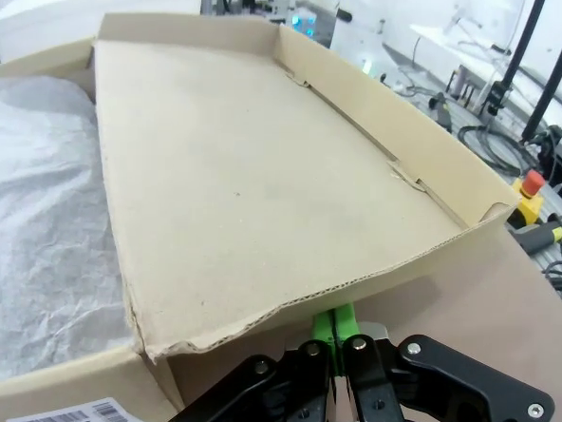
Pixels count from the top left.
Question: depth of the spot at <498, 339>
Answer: approx. 24.1 cm

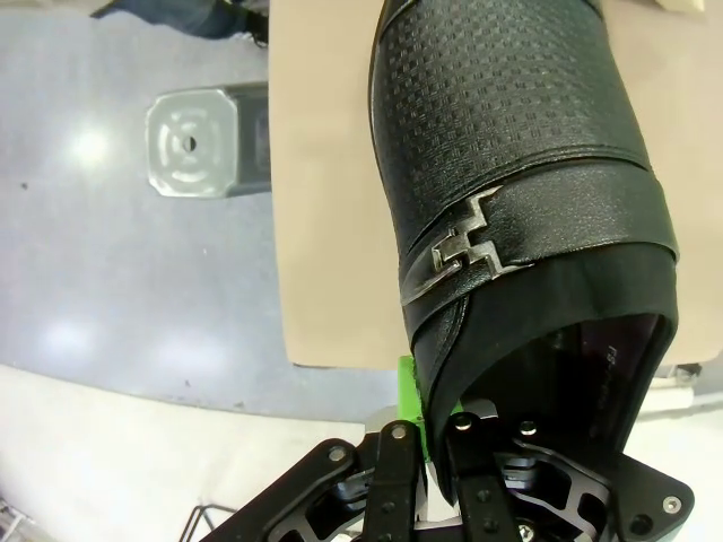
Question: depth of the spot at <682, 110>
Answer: approx. 32.4 cm

